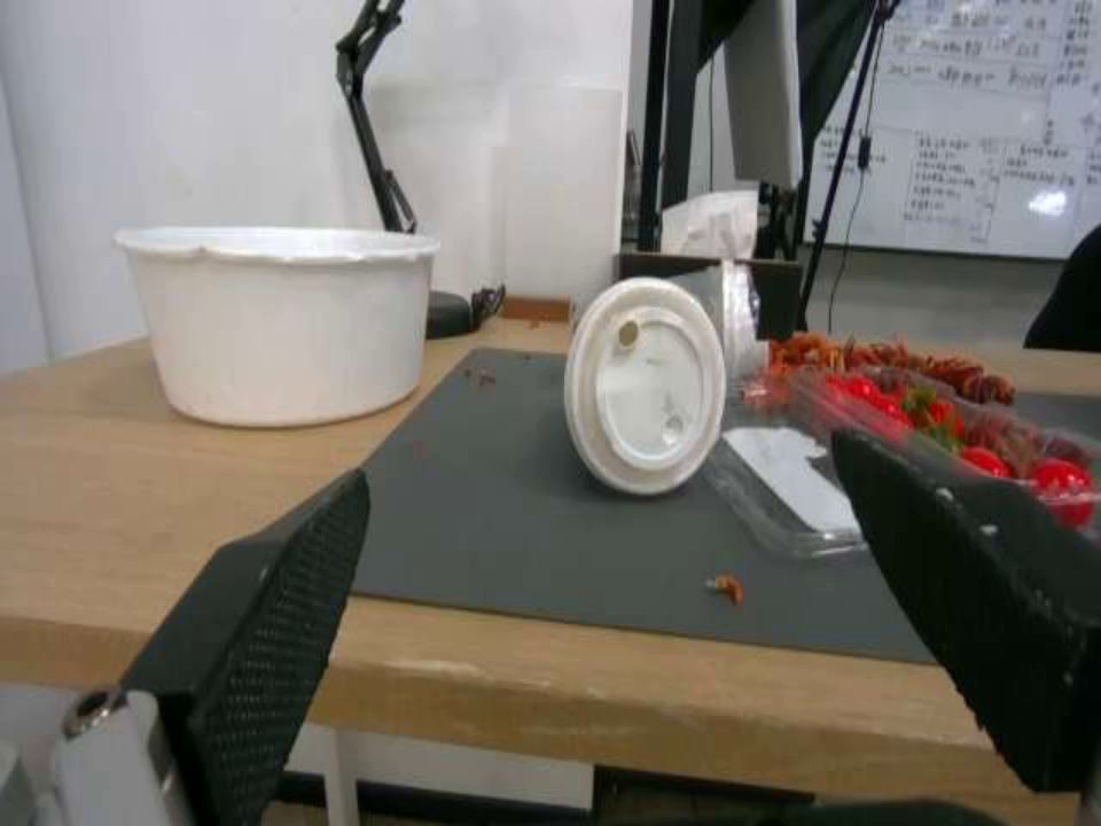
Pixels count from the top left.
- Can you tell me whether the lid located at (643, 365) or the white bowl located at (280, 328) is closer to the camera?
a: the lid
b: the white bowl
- a
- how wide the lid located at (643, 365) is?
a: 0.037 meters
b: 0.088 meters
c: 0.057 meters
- b
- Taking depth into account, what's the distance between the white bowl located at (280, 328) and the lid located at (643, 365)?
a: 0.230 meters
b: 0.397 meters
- a
